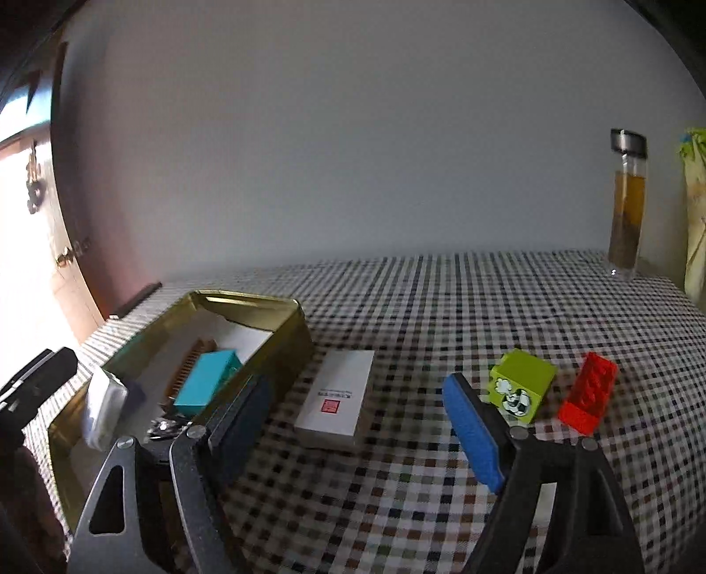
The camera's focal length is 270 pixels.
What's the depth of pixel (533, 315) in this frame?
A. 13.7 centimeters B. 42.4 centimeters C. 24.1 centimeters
C

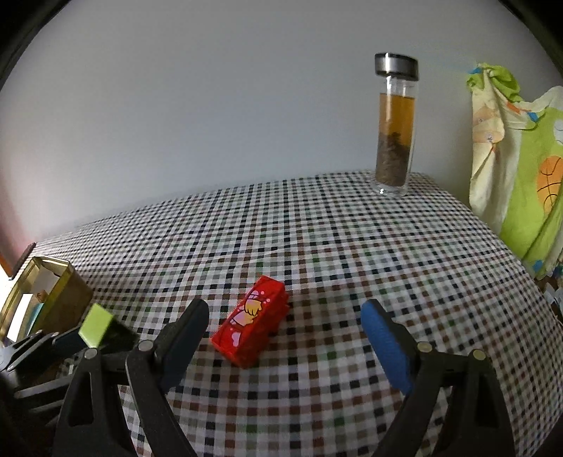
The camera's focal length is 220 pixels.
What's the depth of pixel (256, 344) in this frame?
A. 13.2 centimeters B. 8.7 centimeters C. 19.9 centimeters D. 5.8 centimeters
A

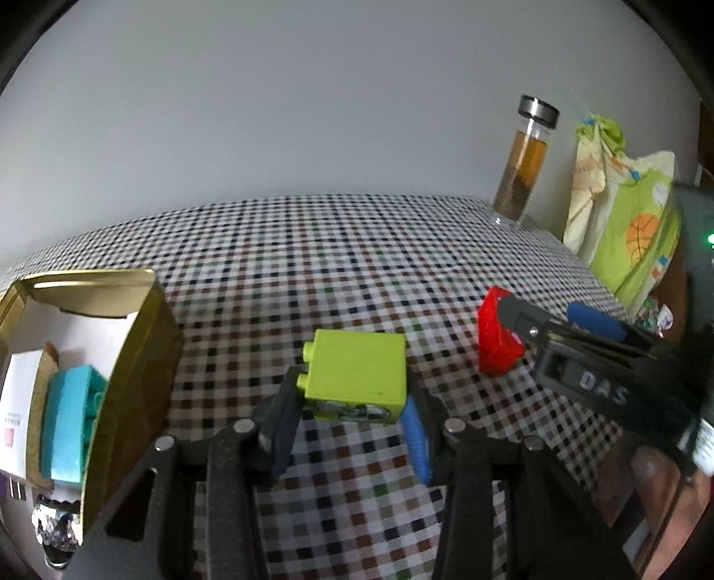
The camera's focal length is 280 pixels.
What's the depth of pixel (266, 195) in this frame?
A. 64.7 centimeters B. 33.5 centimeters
B

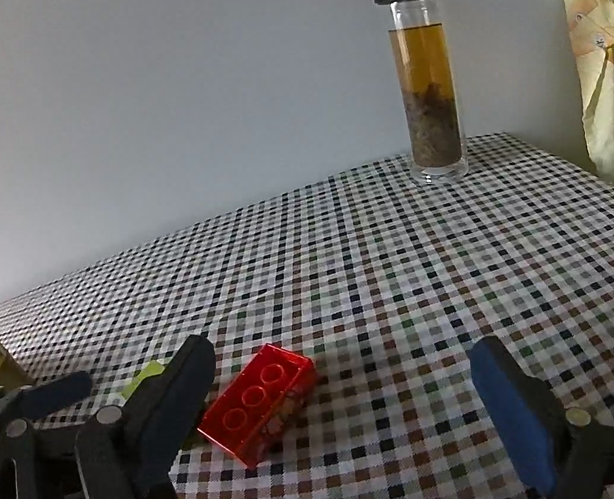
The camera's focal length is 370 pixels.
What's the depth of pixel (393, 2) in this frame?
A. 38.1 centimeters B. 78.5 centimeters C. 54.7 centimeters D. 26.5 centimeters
D

